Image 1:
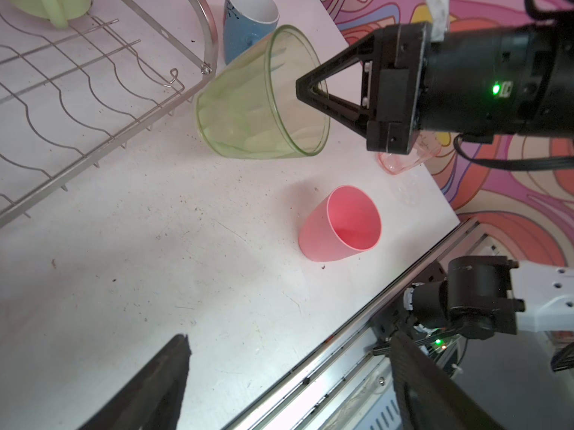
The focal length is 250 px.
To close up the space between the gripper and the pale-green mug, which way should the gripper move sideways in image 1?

left

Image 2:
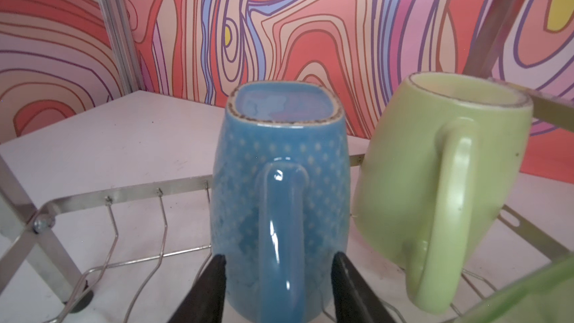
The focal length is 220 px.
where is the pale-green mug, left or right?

right

